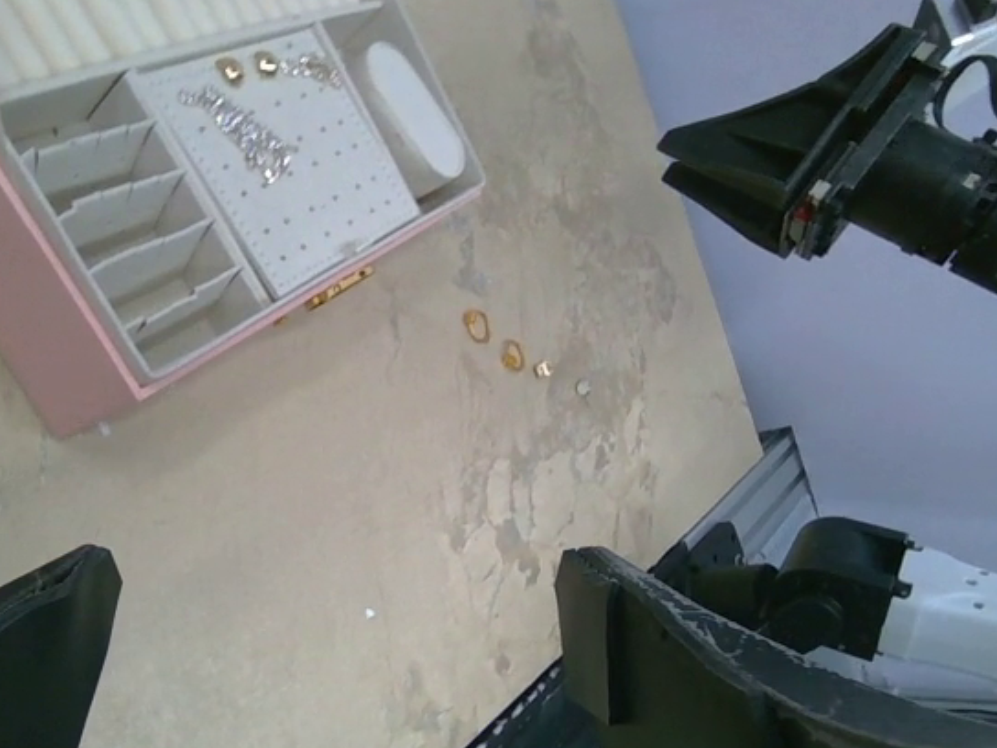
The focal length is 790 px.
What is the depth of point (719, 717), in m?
0.085
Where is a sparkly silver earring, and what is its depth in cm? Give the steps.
Position in the image: (264, 149)
Opposite edges: (202, 90), (285, 173)
Size in pixels = √((285 - 202)² + (173 - 90)²) = 117 px
Actual size ≈ 4.4 cm
Distance = focal length × actual size / size in pixels = 790 × 4.4 / 117 = 29.7 cm
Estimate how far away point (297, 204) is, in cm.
32.1
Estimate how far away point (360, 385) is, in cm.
43.3
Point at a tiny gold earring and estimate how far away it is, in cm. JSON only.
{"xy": [228, 65], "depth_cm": 31.2}
